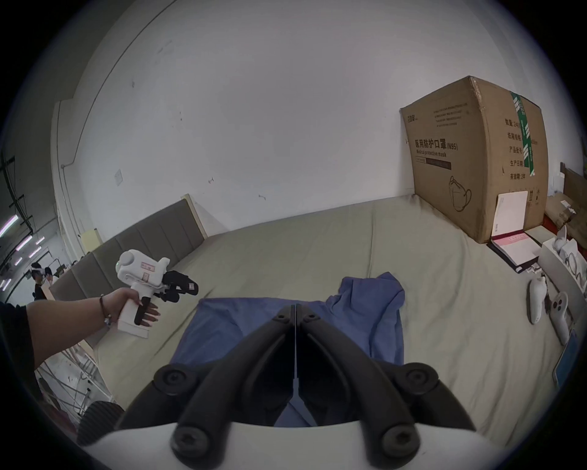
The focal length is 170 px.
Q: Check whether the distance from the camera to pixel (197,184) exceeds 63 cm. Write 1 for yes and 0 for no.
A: 1
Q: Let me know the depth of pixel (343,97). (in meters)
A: 0.708 m
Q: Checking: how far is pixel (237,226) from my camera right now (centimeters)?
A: 120.1 cm
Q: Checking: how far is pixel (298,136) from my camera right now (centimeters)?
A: 85.7 cm
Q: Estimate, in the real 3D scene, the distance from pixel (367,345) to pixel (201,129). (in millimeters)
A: 1347 mm
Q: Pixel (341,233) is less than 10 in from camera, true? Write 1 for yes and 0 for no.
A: 0
